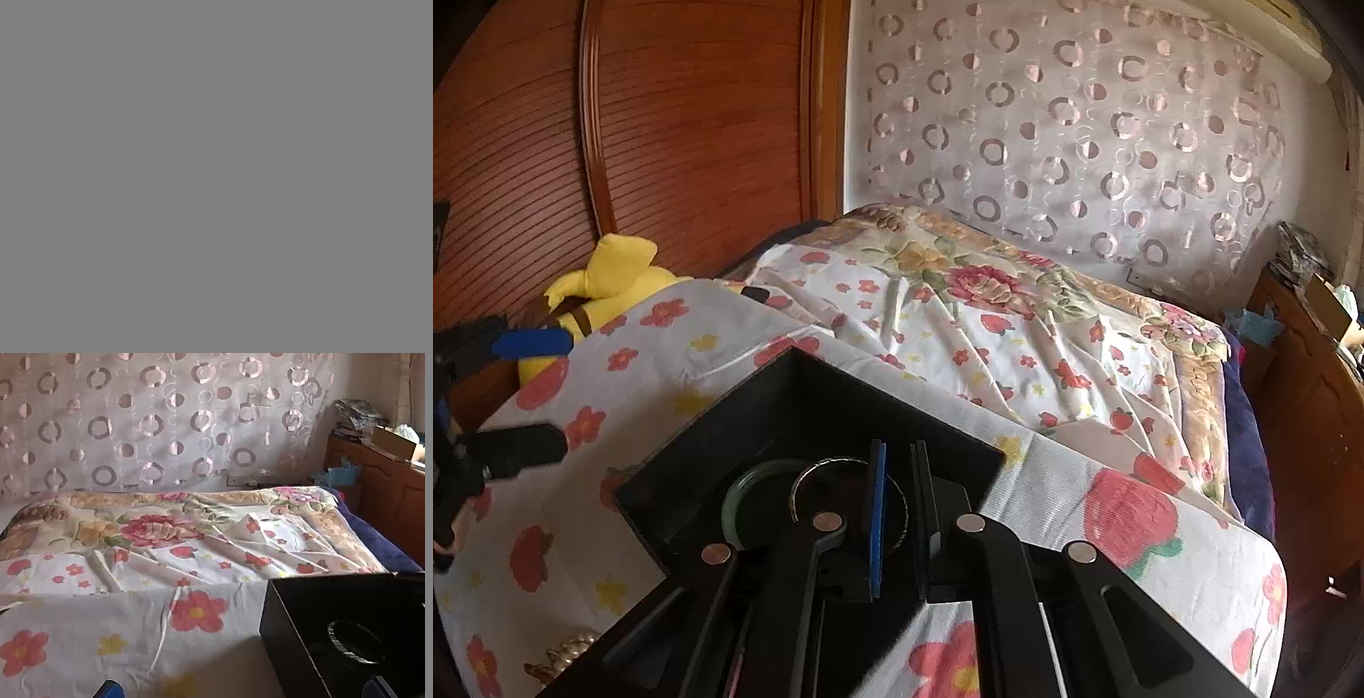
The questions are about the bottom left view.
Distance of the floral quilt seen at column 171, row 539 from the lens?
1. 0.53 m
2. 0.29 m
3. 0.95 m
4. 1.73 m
3. 0.95 m
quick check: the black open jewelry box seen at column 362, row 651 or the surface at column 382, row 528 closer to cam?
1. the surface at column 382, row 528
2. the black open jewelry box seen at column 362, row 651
2. the black open jewelry box seen at column 362, row 651
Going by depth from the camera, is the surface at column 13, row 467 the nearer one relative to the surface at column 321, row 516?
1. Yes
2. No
2. No
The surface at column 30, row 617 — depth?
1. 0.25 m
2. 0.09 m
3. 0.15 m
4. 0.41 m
1. 0.25 m
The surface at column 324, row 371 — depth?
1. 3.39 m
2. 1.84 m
2. 1.84 m
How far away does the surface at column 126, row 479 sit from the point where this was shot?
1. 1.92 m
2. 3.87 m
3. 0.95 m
1. 1.92 m
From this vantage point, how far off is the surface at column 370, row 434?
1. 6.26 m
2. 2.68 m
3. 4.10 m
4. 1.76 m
4. 1.76 m
